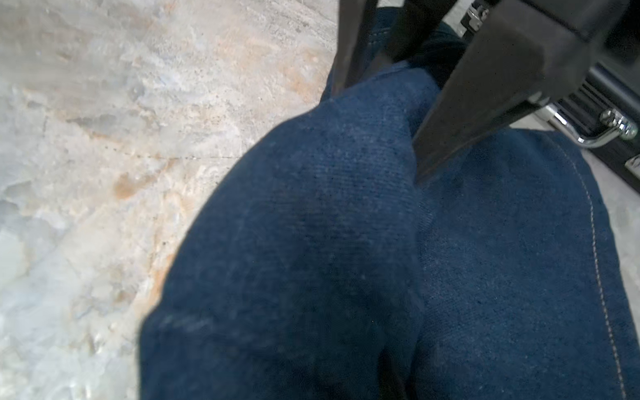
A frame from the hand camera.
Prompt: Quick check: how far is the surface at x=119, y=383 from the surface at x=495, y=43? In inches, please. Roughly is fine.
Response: approx. 6 in

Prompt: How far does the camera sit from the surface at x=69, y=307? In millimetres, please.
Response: approx. 111 mm

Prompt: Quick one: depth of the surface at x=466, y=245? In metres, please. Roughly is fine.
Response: approx. 0.15 m

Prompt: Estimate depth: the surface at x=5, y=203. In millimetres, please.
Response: approx. 117 mm

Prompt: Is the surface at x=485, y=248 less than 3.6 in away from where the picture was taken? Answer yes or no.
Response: no

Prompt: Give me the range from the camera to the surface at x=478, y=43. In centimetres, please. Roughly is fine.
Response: approx. 8 cm

